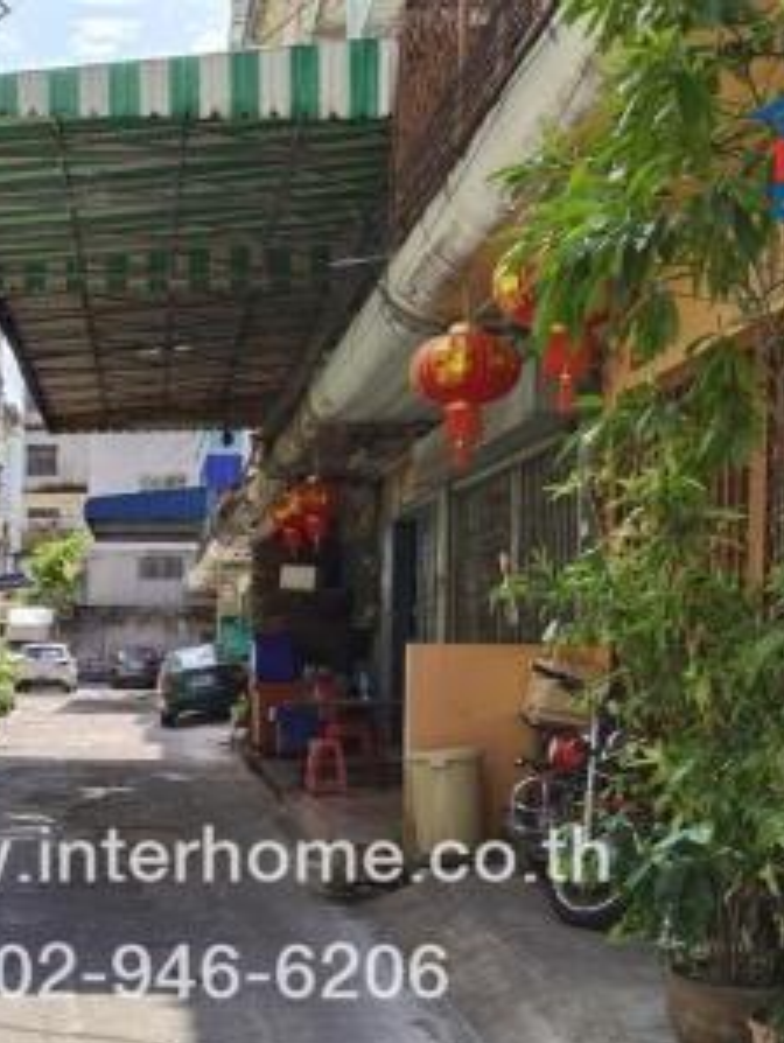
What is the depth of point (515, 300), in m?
6.570
